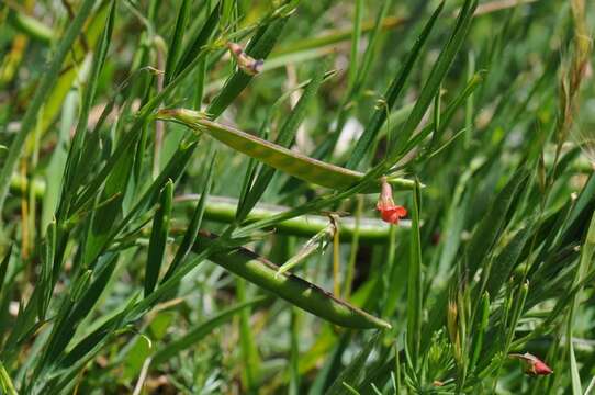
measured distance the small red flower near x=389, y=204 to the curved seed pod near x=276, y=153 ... 1.0 in.
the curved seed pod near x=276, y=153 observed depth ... 12.9 in.
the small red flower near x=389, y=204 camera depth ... 12.7 in.
